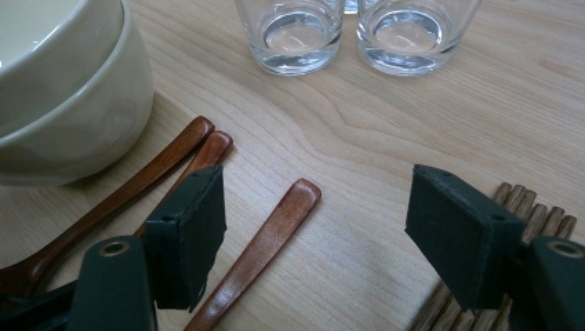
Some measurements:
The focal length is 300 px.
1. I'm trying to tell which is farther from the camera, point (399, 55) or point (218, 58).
point (218, 58)
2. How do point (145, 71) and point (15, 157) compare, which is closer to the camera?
point (15, 157)
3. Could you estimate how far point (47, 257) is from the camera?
14.5cm
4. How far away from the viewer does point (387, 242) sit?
14.1cm
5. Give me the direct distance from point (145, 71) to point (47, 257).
10.5cm
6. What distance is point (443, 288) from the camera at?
12.6cm
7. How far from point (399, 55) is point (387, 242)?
11.1cm
